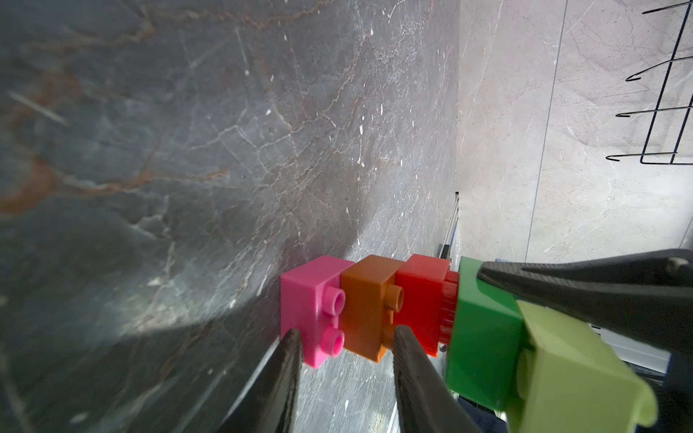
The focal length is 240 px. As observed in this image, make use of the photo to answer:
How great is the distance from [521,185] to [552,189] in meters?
0.063

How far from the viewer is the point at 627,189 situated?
0.516 m

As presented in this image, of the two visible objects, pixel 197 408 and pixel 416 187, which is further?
pixel 416 187

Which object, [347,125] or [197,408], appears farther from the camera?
[347,125]

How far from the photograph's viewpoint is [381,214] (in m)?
0.192

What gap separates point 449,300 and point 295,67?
0.346ft

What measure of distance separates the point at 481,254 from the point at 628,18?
0.551 meters

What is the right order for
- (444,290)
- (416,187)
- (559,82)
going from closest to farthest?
1. (444,290)
2. (416,187)
3. (559,82)

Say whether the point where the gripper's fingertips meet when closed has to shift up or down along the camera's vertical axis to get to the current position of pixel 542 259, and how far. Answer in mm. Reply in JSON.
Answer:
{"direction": "down", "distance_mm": 83}

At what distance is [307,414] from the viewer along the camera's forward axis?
12.4cm

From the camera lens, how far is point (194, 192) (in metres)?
0.068

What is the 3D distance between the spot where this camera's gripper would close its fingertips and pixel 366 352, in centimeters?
1.1

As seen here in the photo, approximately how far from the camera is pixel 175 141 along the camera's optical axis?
0.063 meters

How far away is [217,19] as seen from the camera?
6.9 cm

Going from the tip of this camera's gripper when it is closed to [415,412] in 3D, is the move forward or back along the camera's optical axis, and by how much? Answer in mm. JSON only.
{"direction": "back", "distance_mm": 25}

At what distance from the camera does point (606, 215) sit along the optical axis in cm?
55.2

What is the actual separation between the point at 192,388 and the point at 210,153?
0.065m

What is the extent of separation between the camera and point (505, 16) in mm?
503

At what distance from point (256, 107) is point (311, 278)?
6.2 centimetres

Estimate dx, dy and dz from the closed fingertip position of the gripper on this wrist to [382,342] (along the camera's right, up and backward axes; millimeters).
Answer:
(15, -1, -3)

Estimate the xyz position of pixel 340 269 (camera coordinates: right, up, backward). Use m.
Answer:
(-0.002, -0.025, -0.105)

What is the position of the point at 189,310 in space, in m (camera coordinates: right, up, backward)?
(-0.044, -0.027, -0.069)

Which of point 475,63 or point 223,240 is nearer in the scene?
point 223,240

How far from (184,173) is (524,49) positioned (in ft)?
2.243

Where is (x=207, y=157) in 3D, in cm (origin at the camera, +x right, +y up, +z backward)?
(-4.0, 1.4, -7.0)

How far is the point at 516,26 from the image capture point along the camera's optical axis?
0.503 meters

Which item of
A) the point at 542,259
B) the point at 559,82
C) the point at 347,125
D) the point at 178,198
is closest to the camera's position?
the point at 178,198
